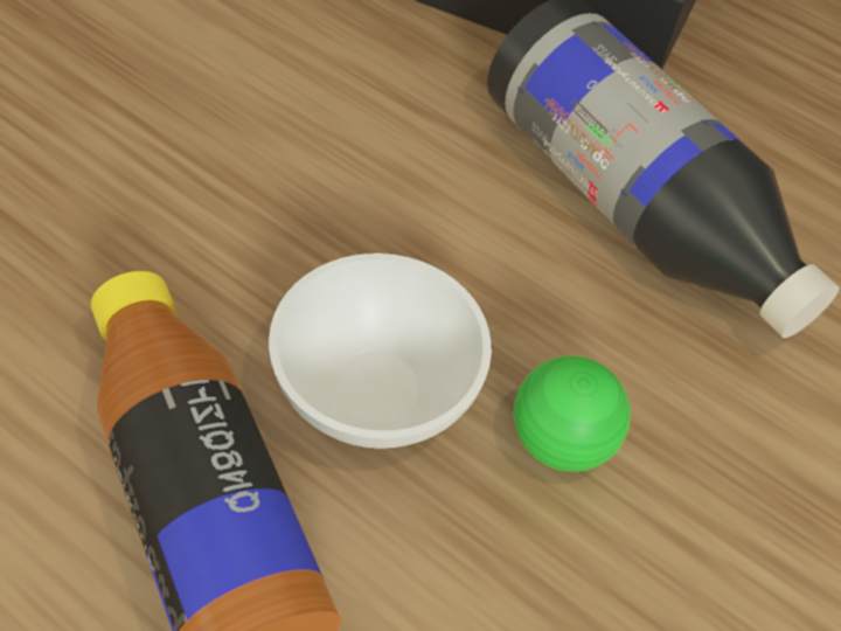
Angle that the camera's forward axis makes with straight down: 36 deg
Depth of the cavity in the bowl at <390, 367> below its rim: 1.3 inches
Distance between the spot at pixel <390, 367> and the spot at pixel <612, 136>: 5.5 inches
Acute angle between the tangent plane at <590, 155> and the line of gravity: 16 deg
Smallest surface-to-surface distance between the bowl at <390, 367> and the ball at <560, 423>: 0.6 inches
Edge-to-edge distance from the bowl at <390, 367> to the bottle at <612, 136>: 3.4 inches
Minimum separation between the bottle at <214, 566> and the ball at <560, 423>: 3.6 inches
